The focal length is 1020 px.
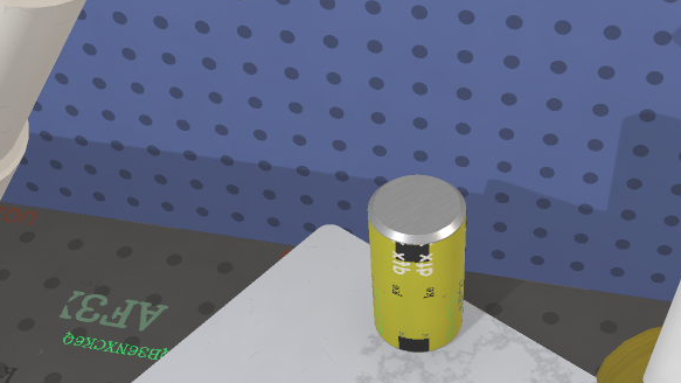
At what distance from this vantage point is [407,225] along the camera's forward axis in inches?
26.15

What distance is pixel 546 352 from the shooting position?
0.73 metres

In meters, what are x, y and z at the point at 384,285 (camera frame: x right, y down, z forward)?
(0.031, 0.065, 0.700)

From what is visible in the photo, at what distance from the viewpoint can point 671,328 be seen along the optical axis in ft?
1.62

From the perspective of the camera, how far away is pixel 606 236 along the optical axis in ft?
3.67

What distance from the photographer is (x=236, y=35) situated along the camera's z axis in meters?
1.06

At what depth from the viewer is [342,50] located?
3.414ft

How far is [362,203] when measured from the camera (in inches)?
46.58

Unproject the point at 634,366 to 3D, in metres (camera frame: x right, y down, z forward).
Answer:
(0.159, 0.094, 0.543)

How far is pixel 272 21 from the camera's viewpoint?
1039 millimetres

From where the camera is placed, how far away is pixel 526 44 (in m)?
0.98
